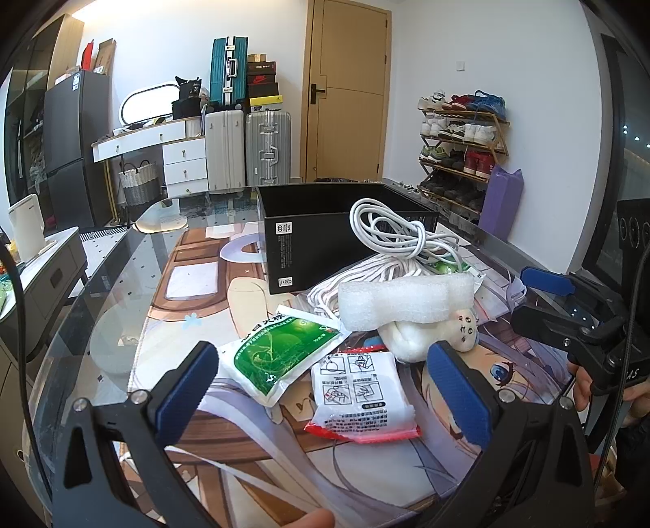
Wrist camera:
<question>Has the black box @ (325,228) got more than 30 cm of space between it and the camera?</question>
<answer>No.</answer>
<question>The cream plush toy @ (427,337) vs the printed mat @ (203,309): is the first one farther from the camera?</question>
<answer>No.</answer>
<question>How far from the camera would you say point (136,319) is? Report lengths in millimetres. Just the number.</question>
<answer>176</answer>
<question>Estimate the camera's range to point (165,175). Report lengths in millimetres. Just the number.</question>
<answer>1501</answer>
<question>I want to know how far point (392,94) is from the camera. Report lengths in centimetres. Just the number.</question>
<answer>210</answer>
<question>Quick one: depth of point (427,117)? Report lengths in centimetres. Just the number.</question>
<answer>145</answer>
